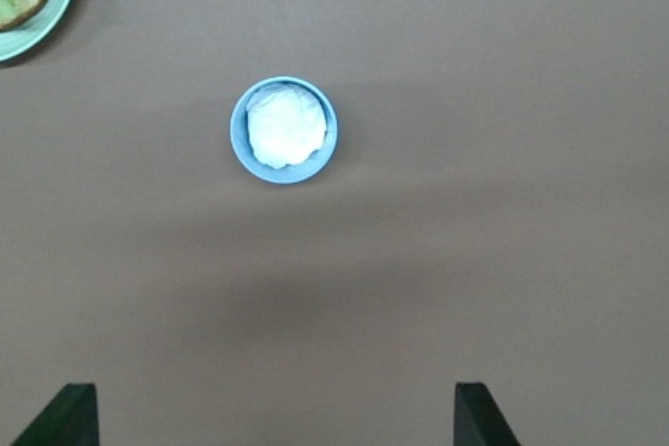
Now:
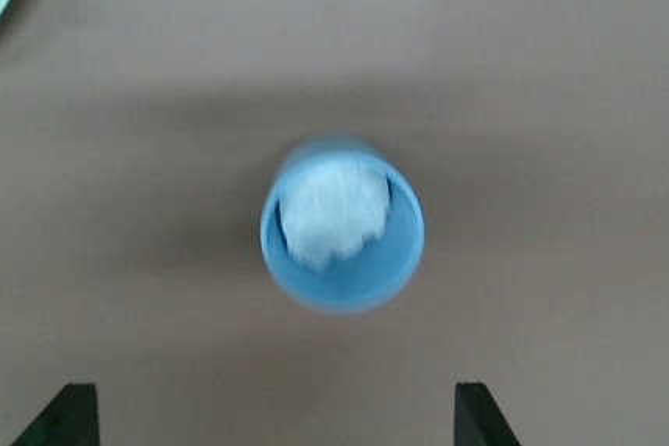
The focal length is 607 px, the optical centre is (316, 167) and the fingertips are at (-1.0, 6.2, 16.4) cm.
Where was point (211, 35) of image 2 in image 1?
[200, 25]
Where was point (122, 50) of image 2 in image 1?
[141, 39]
